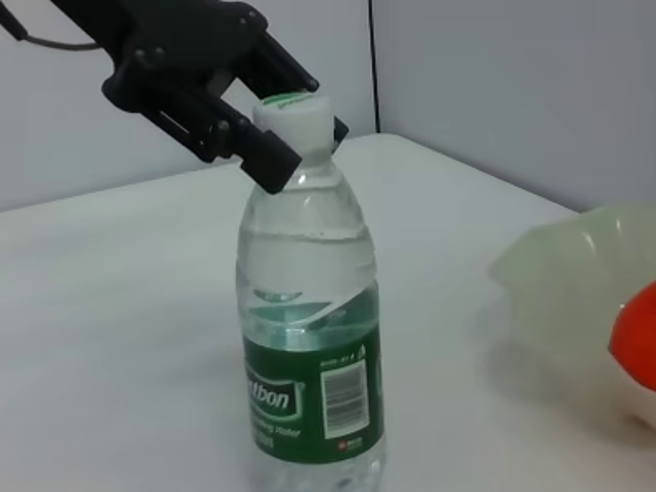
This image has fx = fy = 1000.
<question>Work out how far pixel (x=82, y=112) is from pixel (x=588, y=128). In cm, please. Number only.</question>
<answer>43.7</answer>
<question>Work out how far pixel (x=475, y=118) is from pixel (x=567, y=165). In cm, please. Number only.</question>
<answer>12.2</answer>
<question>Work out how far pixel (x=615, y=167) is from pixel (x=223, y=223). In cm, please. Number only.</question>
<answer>30.5</answer>
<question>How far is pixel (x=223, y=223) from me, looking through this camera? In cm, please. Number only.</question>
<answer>81.9</answer>
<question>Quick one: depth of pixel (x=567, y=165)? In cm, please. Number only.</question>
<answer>79.6</answer>
